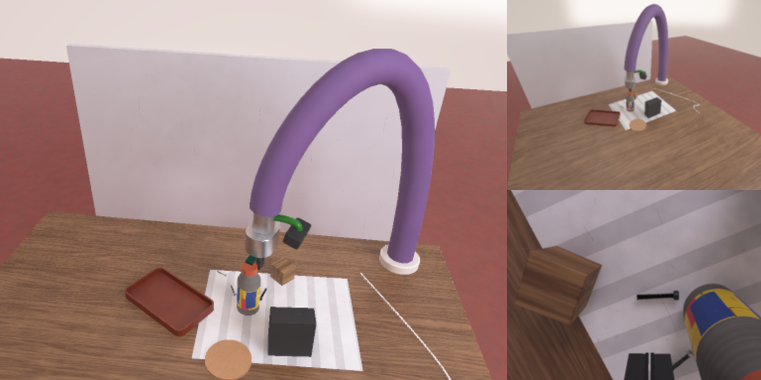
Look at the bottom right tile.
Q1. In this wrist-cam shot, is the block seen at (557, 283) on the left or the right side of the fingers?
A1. Left

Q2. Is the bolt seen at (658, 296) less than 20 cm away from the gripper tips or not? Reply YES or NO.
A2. YES

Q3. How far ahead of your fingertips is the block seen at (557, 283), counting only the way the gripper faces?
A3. 3.3 cm

